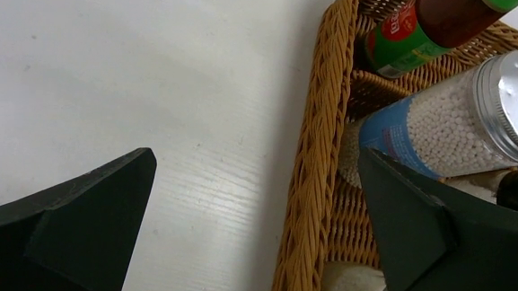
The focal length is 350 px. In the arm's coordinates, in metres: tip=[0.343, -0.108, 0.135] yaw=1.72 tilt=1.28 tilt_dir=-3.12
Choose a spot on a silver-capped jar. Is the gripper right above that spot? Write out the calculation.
Silver-capped jar: pixel (489, 119)
Where the gripper would land: (194, 197)
Offset right in the image ≈ 0.112 m
Offset up in the image ≈ 0.022 m
Image right, in the arm's axes = (cos(yaw), sin(yaw)) = (cos(1.72), sin(1.72)) = (-0.149, 0.989)
Image up, in the arm's axes = (-sin(yaw), cos(yaw)) = (-0.989, -0.149)
Move = offset right × image right + offset up × image up = 0.112 × (-0.149, 0.989) + 0.022 × (-0.989, -0.149) = (-0.038, 0.107) m
Target = tip + move = (0.343, -0.108) + (-0.038, 0.107) = (0.305, -0.001) m
Distance to move = √((-0.038)² + 0.107²) = 0.114 m
Lined up (within 0.02 m)? 0.114 ≥ 0.02, so no
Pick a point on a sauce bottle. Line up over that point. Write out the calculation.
Sauce bottle: pixel (457, 6)
Where the gripper would land: (194, 197)
Offset right in the image ≈ 0.147 m
Offset up in the image ≈ 0.119 m
Image right, in the arm's axes = (cos(yaw), sin(yaw)) = (cos(1.72), sin(1.72)) = (-0.149, 0.989)
Image up, in the arm's axes = (-sin(yaw), cos(yaw)) = (-0.989, -0.149)
Move = offset right × image right + offset up × image up = 0.147 × (-0.149, 0.989) + 0.119 × (-0.989, -0.149) = (-0.140, 0.128) m
Target = tip + move = (0.343, -0.108) + (-0.140, 0.128) = (0.203, 0.020) m
Distance to move = √((-0.140)² + 0.128²) = 0.190 m
Lined up already (within 0.02 m)? 0.190 ≥ 0.02, so no
